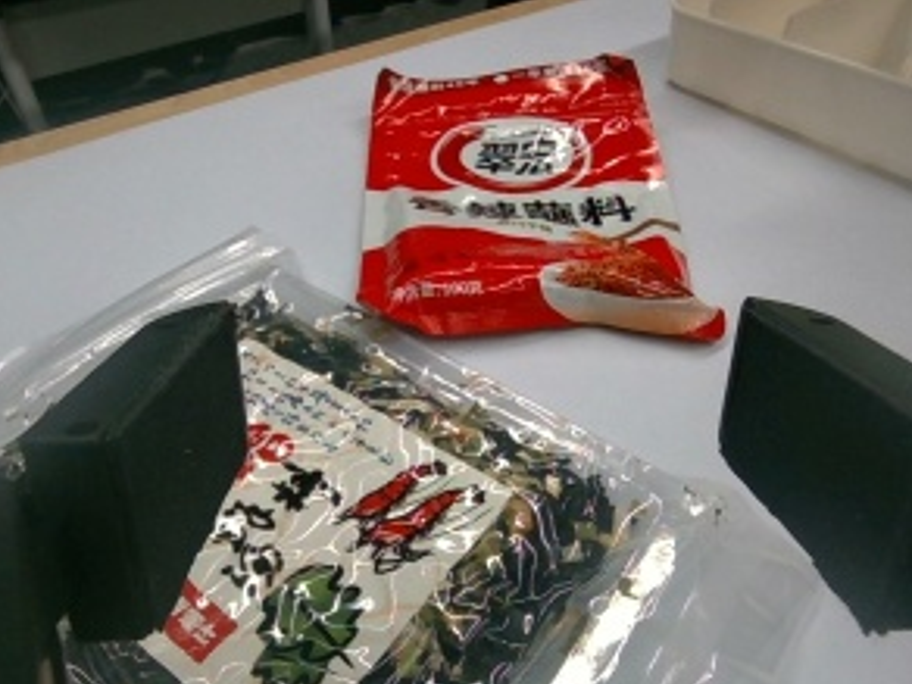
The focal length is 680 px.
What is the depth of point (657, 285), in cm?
27.2
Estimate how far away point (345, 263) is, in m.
0.313
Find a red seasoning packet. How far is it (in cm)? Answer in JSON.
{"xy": [523, 238], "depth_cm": 30.1}
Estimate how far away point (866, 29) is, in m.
0.446
